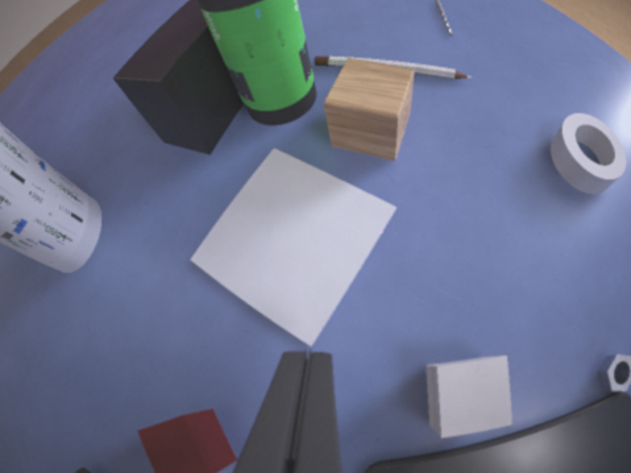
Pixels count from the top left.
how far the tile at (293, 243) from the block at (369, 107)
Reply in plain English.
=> Straight line: 8.0 centimeters.
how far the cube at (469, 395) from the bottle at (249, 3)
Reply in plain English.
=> Straight line: 19.3 centimeters.
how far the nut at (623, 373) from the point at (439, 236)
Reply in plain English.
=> Straight line: 13.5 centimeters.
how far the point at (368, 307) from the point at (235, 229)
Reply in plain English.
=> Straight line: 8.4 centimeters.
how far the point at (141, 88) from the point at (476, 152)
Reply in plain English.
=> Straight line: 20.1 centimeters.
